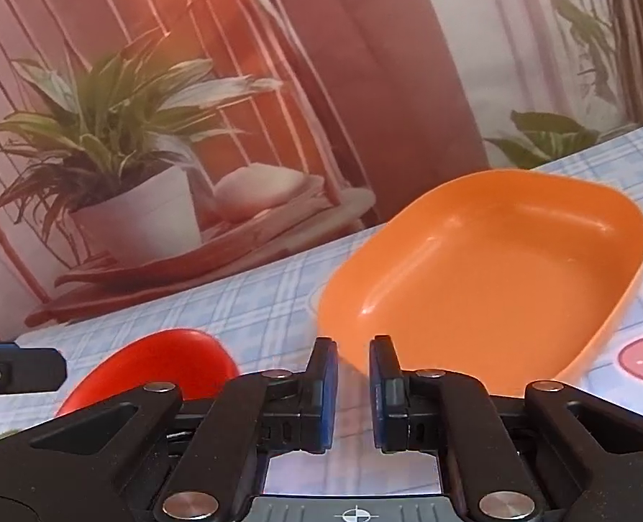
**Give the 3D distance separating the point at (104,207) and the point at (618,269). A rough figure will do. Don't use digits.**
four hundred sixty-seven millimetres

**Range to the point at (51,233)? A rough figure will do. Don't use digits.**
five hundred forty-five millimetres

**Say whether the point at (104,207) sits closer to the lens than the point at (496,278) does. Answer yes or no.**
no

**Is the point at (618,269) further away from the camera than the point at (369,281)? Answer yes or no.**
no

